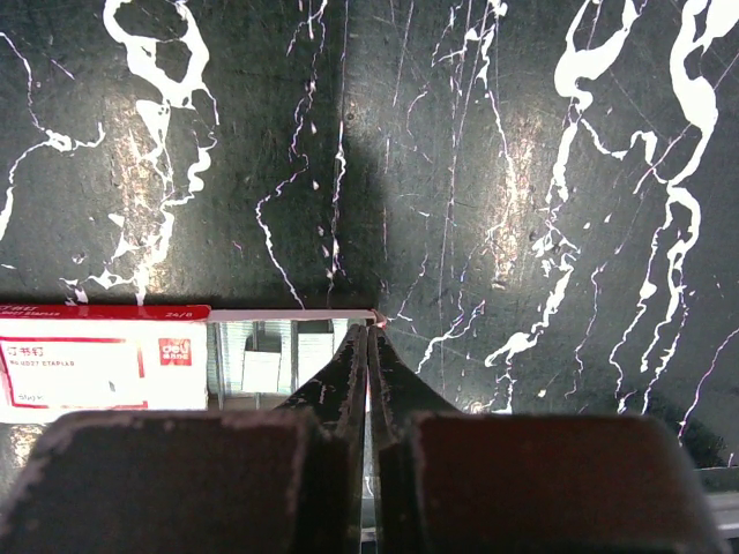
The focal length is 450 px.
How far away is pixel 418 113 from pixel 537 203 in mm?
53

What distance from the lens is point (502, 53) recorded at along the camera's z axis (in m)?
0.14

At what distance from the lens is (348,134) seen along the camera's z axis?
0.14 m

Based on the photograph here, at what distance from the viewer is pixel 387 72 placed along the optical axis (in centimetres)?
13.5

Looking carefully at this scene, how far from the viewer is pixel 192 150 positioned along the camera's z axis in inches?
5.29

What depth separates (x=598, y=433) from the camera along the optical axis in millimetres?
34

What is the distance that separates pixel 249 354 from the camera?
15.5cm

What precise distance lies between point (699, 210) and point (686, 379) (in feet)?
0.27

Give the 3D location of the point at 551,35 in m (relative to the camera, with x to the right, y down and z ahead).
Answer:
(0.055, -0.076, 0.138)

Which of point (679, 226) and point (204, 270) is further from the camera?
point (679, 226)

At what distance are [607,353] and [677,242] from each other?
0.171 ft

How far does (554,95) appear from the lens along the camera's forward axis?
0.14 m

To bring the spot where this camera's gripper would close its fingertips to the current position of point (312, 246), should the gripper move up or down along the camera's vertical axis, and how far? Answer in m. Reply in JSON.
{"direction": "up", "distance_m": 0.031}

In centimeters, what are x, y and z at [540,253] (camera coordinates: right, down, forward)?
(6.2, -1.1, 16.7)

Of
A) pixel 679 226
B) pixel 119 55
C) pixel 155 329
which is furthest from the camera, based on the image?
pixel 679 226

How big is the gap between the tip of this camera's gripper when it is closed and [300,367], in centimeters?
3.0

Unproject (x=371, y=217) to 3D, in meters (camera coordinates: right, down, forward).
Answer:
(-0.001, -0.021, 0.151)

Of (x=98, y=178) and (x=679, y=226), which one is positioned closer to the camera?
(x=98, y=178)

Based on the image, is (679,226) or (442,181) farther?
(679,226)

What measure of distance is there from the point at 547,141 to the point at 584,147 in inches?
0.56

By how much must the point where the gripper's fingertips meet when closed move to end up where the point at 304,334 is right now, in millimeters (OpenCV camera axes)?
(-23, -1, 10)

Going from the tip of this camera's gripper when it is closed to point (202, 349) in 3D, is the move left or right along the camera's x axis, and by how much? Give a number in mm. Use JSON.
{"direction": "left", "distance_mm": 54}

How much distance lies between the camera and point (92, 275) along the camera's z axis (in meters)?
0.14

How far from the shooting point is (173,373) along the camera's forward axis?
0.15 meters

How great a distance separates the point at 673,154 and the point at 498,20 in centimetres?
8.2

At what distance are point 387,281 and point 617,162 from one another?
91mm

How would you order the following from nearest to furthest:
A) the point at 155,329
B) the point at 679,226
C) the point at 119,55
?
1. the point at 119,55
2. the point at 155,329
3. the point at 679,226
